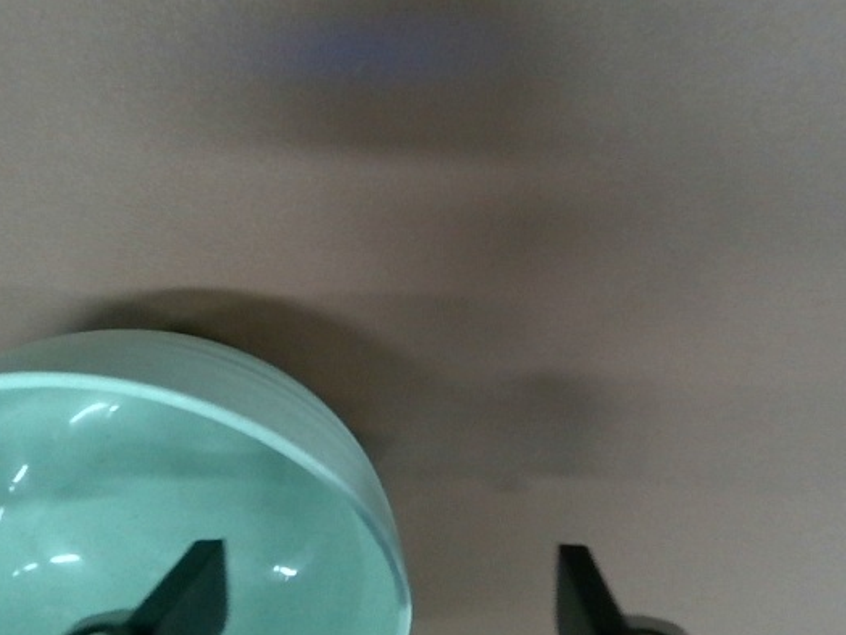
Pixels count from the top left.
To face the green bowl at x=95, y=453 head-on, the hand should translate 0.09 metres to the left and 0.02 metres up.
